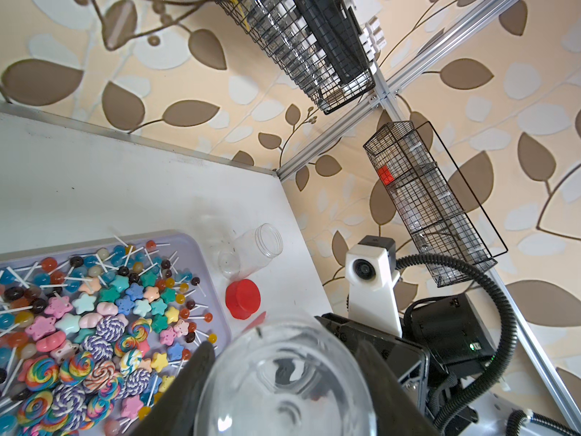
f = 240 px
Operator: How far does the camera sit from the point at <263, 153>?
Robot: ~0.773 m
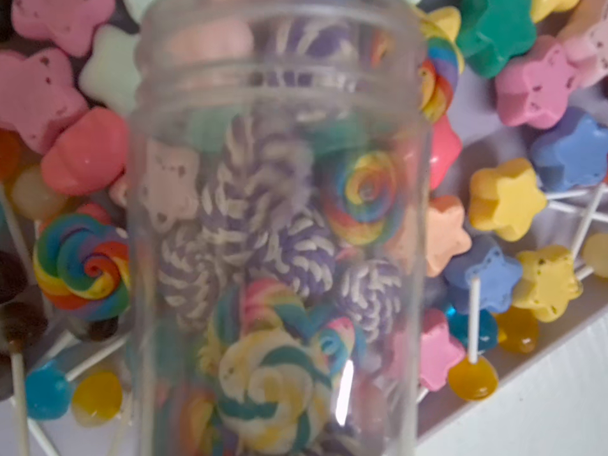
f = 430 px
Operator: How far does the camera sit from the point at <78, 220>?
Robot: ~0.107 m
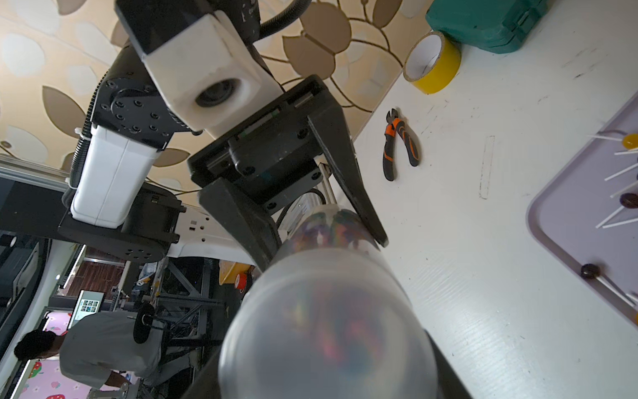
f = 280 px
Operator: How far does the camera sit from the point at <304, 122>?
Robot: ~0.163 m
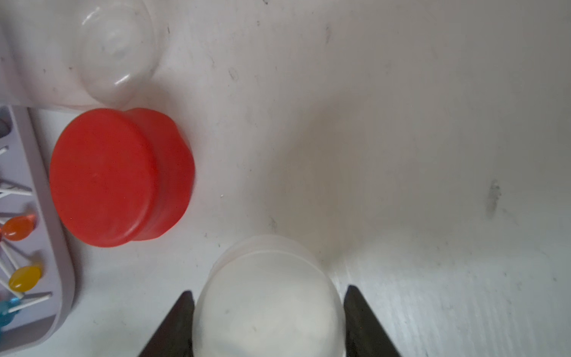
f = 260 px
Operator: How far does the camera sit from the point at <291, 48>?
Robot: ~0.131 m
